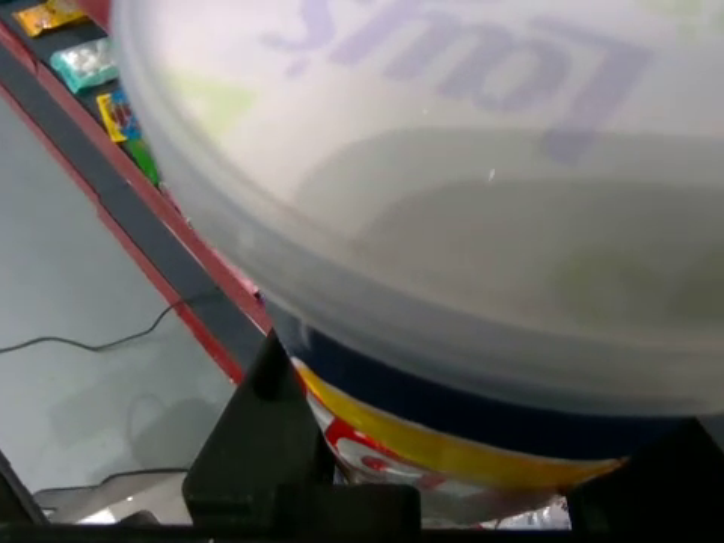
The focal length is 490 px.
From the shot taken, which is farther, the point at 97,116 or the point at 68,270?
the point at 68,270

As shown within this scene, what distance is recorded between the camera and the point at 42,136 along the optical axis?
1.513 metres

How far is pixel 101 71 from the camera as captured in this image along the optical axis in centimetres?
100.3

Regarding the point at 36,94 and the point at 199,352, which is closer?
the point at 199,352

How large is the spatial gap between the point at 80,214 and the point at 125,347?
0.431m

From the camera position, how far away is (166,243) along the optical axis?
1277 millimetres

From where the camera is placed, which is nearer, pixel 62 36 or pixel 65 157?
pixel 62 36

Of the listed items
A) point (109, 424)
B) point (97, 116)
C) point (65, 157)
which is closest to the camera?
point (97, 116)

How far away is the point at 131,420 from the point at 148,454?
0.093 m

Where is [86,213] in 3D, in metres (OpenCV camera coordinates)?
(-0.748, -0.159, 1.421)

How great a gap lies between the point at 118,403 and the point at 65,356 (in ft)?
0.623

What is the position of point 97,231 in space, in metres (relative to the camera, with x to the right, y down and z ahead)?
(-0.704, -0.107, 1.390)

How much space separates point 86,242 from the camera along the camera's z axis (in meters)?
1.377

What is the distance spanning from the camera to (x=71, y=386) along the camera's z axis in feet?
3.963

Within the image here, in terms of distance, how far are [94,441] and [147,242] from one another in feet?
1.550

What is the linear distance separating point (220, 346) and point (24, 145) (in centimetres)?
95.4

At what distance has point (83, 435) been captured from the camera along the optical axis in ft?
3.778

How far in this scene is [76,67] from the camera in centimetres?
99.2

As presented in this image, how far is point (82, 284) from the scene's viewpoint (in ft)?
4.333

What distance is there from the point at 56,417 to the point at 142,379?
7.59 inches

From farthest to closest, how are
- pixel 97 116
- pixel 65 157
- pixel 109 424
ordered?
pixel 65 157 → pixel 109 424 → pixel 97 116

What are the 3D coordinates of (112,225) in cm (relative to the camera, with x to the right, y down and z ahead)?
(-64.4, -11.9, 134.6)

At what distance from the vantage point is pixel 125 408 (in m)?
1.175
